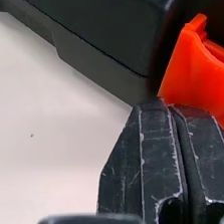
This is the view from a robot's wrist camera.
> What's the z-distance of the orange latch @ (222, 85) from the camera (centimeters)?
It's about 8.8 centimeters away.
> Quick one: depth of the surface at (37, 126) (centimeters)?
14.4 centimeters from the camera.
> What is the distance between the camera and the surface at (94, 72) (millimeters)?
It's 136 millimeters away.
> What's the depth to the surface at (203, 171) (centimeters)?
Approximately 6.5 centimeters.
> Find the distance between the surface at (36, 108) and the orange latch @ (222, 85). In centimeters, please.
It comes to 7.9 centimeters.
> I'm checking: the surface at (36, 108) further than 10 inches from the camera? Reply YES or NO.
NO.
